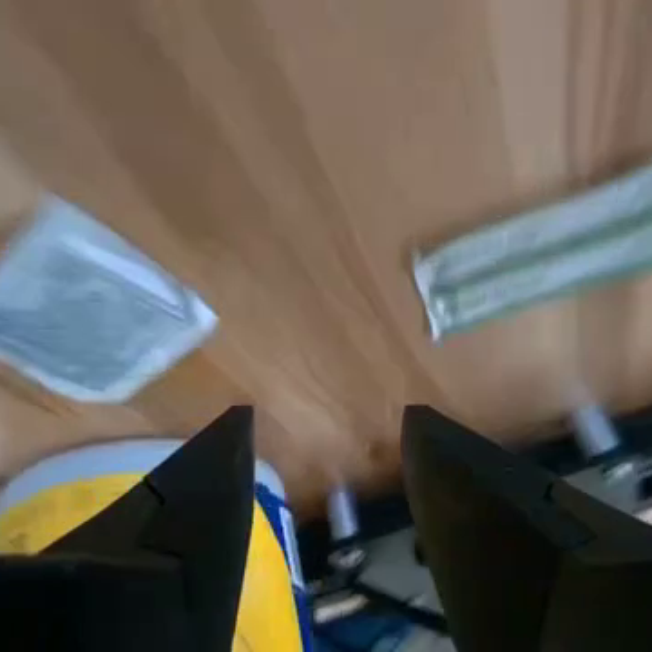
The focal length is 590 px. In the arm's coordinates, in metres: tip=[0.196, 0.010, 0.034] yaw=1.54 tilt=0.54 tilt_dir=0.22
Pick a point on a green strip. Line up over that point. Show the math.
Green strip: pixel (609, 232)
Going straight down, the gripper lands at: (295, 234)
Offset right in the picture ≈ 0.089 m
Offset up in the picture ≈ -0.012 m
Picture right, in the arm's axes = (cos(yaw), sin(yaw)) = (cos(1.54), sin(1.54)) = (0.031, 1.000)
Picture up, in the arm's axes = (-sin(yaw), cos(yaw)) = (-1.000, 0.031)
Move = offset right × picture right + offset up × picture up = 0.089 × (0.031, 1.000) + (-0.012) × (-1.000, 0.031) = (0.015, 0.089) m
Target = tip + move = (0.196, 0.010) + (0.015, 0.089) = (0.211, 0.099) m
Length of the move = √(0.015² + 0.089²) = 0.090 m
Already lined up (within 0.02 m)? 0.090 ≥ 0.02, so no
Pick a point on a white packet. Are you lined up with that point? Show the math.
White packet: pixel (82, 325)
Going straight down, the gripper lands at: (295, 234)
Offset right in the picture ≈ -0.056 m
Offset up in the picture ≈ -0.023 m
Picture right, in the arm's axes = (cos(yaw), sin(yaw)) = (cos(1.54), sin(1.54)) = (0.031, 1.000)
Picture up, in the arm's axes = (-sin(yaw), cos(yaw)) = (-1.000, 0.031)
Move = offset right × picture right + offset up × picture up = -0.056 × (0.031, 1.000) + (-0.023) × (-1.000, 0.031) = (0.021, -0.057) m
Target = tip + move = (0.196, 0.010) + (0.021, -0.057) = (0.217, -0.047) m
Length of the move = √(0.021² + (-0.057)²) = 0.061 m
Lined up (within 0.02 m)? 0.061 ≥ 0.02, so no
